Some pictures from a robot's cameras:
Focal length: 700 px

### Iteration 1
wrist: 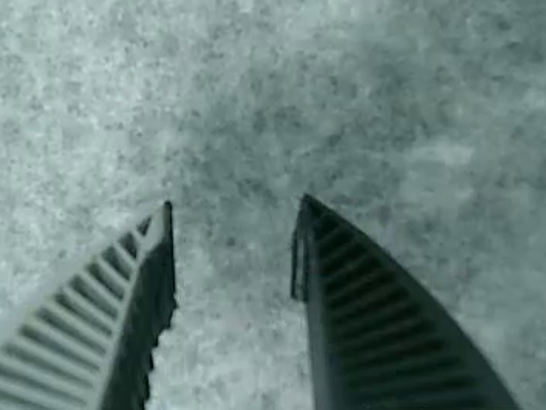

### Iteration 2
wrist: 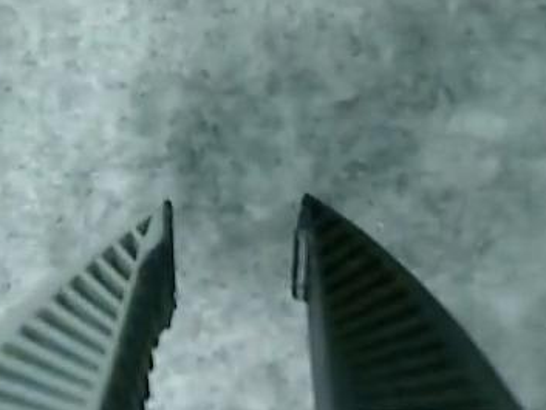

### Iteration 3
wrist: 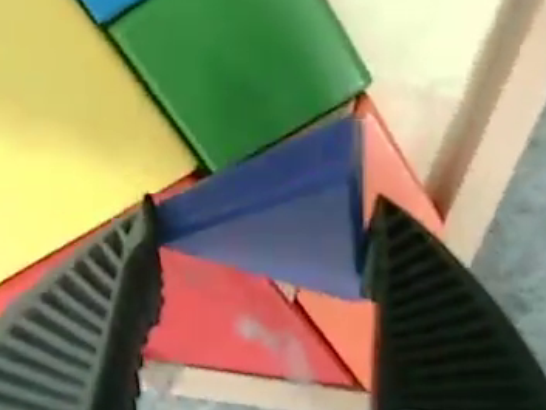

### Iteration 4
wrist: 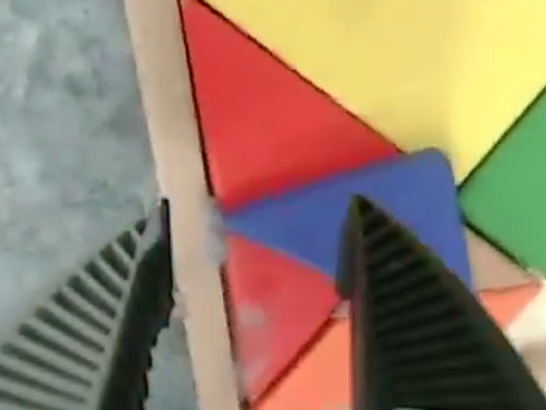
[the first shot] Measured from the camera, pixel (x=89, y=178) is thirteen centimetres away.
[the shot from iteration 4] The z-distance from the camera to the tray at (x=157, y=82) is fourteen centimetres.
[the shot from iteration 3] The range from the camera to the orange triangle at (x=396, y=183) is fourteen centimetres.
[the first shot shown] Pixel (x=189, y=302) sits thirteen centimetres from the camera.
